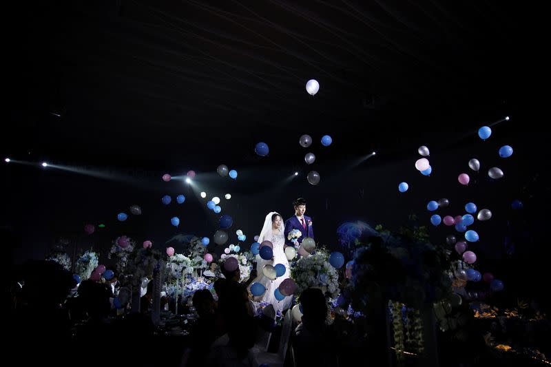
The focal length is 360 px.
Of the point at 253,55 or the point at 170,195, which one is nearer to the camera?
the point at 253,55

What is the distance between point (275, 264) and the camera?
568cm

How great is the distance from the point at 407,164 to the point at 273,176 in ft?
14.2

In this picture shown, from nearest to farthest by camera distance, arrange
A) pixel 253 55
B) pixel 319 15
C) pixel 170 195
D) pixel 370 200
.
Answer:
pixel 319 15, pixel 253 55, pixel 370 200, pixel 170 195

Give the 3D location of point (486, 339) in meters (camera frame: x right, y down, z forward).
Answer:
(1.18, 0.88, 2.01)

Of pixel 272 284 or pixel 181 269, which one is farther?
pixel 272 284

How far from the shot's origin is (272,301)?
5832 mm

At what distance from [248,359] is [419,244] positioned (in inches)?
48.1

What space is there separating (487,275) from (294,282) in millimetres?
4198

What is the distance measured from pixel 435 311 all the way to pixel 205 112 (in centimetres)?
628

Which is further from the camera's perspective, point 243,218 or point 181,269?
point 243,218

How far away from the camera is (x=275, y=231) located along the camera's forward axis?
21.9 feet

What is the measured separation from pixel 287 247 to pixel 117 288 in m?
2.78

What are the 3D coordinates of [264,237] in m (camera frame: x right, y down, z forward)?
(-0.20, 1.03, 6.82)

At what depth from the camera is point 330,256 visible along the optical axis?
430 centimetres

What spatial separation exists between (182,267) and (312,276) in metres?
2.20

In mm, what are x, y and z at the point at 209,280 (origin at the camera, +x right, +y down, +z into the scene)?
(-1072, 1566, 5781)

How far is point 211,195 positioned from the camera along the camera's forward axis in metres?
12.5

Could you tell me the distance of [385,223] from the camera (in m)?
9.11

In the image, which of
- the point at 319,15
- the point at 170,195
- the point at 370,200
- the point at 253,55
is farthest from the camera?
the point at 170,195

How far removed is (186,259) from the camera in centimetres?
502

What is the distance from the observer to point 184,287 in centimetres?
496

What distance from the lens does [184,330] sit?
339 centimetres
